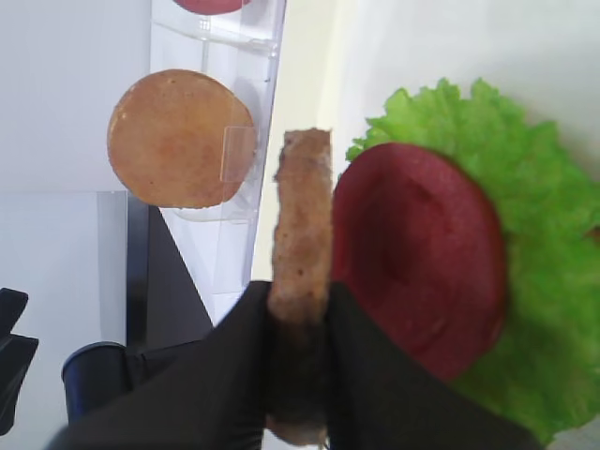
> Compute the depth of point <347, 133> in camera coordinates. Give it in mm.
That's 230 millimetres.
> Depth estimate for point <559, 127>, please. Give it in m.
0.132 metres.
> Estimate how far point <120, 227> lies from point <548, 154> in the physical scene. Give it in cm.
It comes to 92.0 centimetres.
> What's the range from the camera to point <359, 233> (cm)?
The depth is 17.5 centimetres.
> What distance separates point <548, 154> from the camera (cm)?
Depth: 11.6 centimetres.
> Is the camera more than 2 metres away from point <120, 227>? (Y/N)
N
